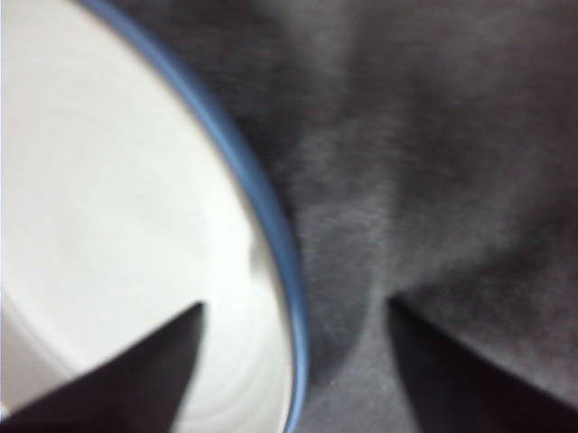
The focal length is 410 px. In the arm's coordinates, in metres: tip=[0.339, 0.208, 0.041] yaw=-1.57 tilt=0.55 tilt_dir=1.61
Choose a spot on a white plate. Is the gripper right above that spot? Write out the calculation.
White plate: pixel (109, 199)
Where the gripper would land: (309, 303)
Offset right in the image ≈ -0.083 m
Offset up in the image ≈ 0.020 m
Image right, in the arm's axes = (cos(yaw), sin(yaw)) = (cos(-1.57), sin(-1.57)) = (0.001, -1.000)
Image up, in the arm's axes = (-sin(yaw), cos(yaw)) = (1.000, 0.001)
Move = offset right × image right + offset up × image up = -0.083 × (0.001, -1.000) + 0.020 × (1.000, 0.001) = (0.020, 0.083) m
Target = tip + move = (0.339, 0.208) + (0.020, 0.083) = (0.359, 0.291) m
Length of the move = √(0.020² + 0.083²) = 0.085 m
Lined up (within 0.02 m)? 0.085 ≥ 0.02, so no
